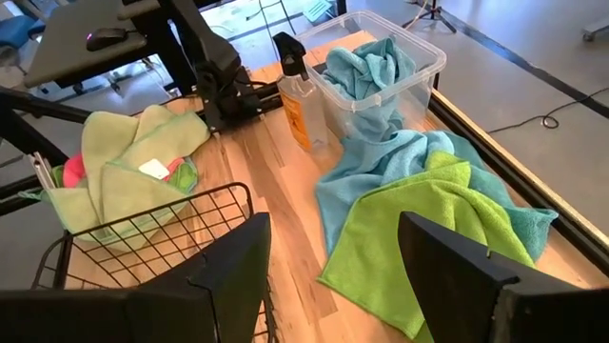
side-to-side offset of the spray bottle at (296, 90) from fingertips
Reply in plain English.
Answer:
The lateral shift required before the jaws line up with the spray bottle at (296, 90) is 34 mm to the left.
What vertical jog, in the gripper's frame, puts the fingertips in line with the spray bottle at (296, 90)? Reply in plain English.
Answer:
Viewed through the wrist-mounted camera, the spray bottle at (296, 90) is displaced vertically from the gripper's boresight by 2 mm up.
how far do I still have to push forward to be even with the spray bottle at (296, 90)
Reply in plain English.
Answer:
Looking down the gripper's axis, the fingertips are behind the spray bottle at (296, 90) by 414 mm.
